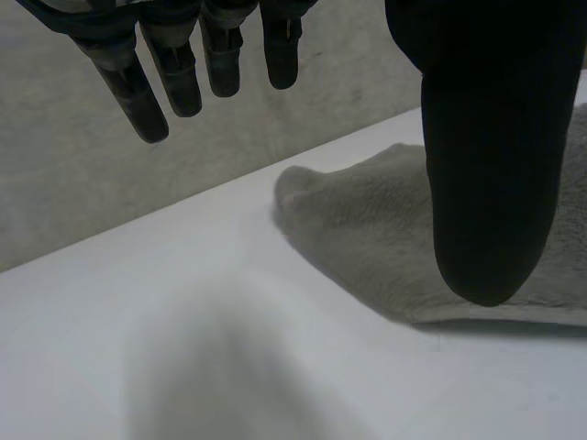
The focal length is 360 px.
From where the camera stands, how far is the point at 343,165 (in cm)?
58.6

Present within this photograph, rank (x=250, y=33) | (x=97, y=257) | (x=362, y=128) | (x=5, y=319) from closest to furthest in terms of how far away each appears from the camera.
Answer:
1. (x=5, y=319)
2. (x=97, y=257)
3. (x=250, y=33)
4. (x=362, y=128)

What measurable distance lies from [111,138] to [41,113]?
0.093 metres

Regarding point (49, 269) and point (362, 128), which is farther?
point (362, 128)

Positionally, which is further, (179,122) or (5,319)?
(179,122)

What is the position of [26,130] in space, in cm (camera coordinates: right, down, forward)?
(-38.0, -13.1, 50.6)

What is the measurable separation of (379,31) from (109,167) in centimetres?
58.1

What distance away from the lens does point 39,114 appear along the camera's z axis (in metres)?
0.508

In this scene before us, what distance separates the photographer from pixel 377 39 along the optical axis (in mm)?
736

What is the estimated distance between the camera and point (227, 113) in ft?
2.073

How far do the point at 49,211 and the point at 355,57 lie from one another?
24.24 inches

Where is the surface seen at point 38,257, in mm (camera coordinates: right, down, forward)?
(-394, 53, 551)

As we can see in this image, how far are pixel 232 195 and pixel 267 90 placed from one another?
216 mm

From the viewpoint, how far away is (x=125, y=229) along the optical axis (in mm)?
567

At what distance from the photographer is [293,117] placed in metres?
0.694

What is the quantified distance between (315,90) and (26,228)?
0.546 metres

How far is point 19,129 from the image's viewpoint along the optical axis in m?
0.502

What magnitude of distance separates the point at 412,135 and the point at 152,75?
0.456m

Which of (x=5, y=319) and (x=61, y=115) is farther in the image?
(x=61, y=115)

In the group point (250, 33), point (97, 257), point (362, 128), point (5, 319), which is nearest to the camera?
point (5, 319)

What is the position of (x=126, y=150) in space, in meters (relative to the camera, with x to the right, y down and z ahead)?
(-0.269, -0.116, 0.573)

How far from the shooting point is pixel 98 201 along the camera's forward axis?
0.573 m

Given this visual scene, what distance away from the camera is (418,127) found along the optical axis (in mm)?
700
